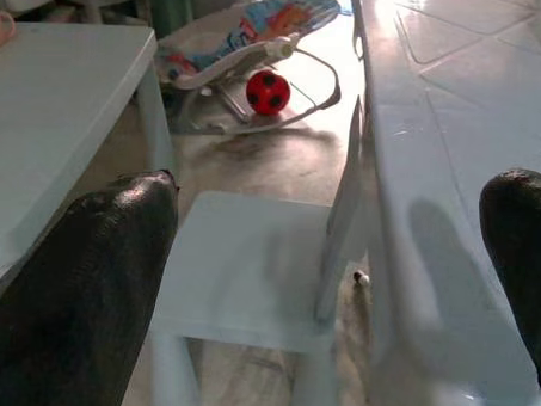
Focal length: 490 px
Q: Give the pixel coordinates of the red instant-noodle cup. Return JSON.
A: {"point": null}
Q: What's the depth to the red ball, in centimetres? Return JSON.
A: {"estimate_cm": 145.7}
